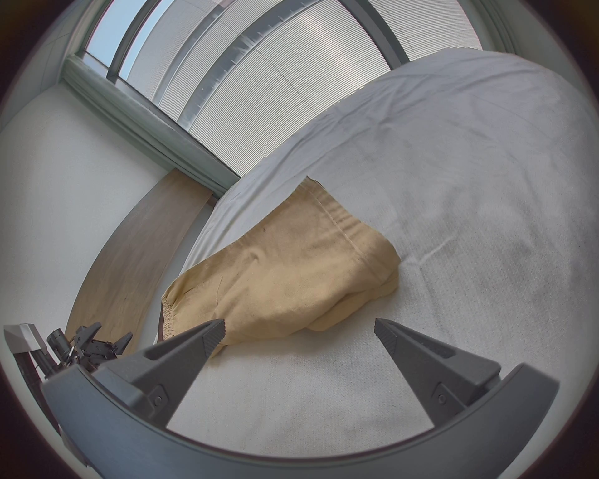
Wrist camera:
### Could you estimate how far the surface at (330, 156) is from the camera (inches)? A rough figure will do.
The surface at (330, 156) sits about 13 inches away.

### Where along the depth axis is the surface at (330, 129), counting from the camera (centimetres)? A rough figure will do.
Its depth is about 45 centimetres.

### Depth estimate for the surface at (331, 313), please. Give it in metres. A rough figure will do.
The camera is 0.12 metres from the surface at (331, 313).

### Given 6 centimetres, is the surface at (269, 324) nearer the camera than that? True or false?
False

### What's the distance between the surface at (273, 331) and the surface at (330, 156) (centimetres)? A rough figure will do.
roughly 34 centimetres

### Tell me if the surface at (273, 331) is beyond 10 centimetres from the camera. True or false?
True

